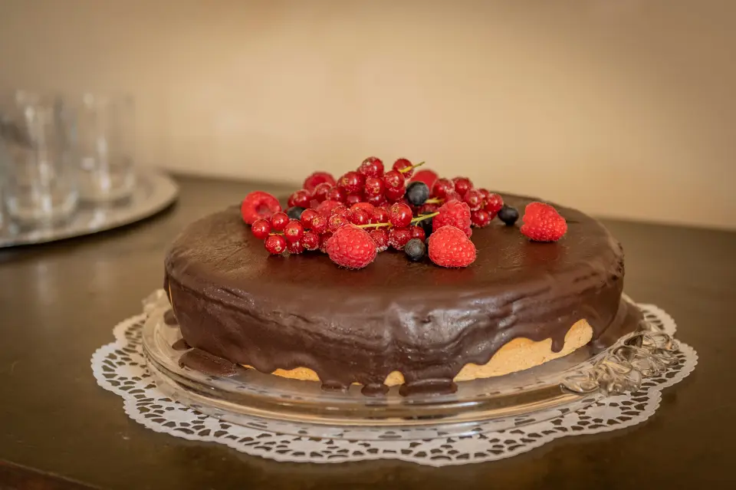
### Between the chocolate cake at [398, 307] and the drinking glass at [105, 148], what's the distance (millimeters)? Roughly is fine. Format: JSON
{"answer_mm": 572}

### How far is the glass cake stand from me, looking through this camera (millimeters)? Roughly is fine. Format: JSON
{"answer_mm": 642}

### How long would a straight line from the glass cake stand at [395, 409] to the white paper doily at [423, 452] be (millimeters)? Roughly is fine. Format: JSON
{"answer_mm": 29}

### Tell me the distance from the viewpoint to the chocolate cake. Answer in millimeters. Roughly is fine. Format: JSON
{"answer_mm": 653}

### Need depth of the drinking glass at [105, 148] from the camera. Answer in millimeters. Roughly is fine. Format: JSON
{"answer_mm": 1148}

